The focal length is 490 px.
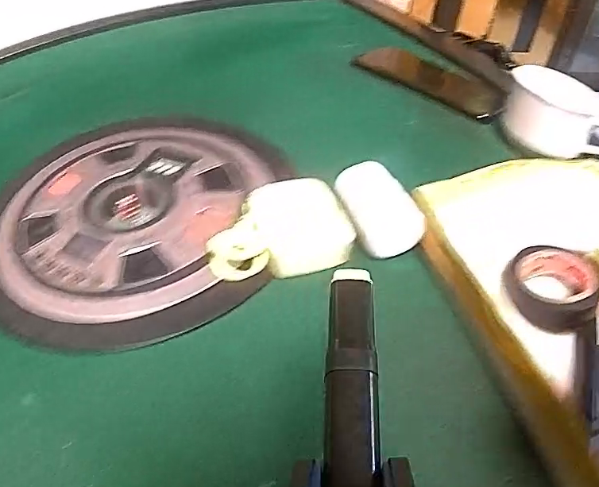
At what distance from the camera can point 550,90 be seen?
38.3cm

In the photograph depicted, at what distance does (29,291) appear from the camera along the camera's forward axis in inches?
9.88

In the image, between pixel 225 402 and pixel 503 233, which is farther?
pixel 503 233

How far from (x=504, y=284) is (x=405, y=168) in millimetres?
127

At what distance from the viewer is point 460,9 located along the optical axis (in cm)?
145.9

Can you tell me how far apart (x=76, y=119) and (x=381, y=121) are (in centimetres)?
26.2

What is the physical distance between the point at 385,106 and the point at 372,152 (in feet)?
0.281

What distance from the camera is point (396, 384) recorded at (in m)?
0.222

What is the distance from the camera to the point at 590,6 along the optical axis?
2.203 m

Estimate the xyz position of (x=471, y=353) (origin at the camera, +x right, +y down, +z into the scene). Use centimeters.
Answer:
(8.9, 5.5, 23.8)

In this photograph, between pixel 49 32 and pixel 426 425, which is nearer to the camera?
pixel 426 425

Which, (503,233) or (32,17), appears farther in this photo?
(32,17)

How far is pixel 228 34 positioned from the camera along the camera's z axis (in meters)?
0.544

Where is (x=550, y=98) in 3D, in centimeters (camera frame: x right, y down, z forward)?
(21.3, -13.8, 38.1)

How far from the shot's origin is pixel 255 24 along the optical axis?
0.575 meters

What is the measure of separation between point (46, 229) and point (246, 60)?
284 millimetres

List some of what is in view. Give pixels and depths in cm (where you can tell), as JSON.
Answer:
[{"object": "pale yellow case", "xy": [293, 225], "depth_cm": 27.1}, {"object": "wheel-shaped mat", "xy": [118, 229], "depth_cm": 28.8}, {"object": "black marker pen", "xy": [349, 411], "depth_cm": 11.9}, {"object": "white mug", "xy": [559, 110], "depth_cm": 34.3}, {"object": "yellow-rimmed tray", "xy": [535, 339]}, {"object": "dark phone", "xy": [428, 79], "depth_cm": 46.6}]

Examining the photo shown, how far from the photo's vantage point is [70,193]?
1.029ft
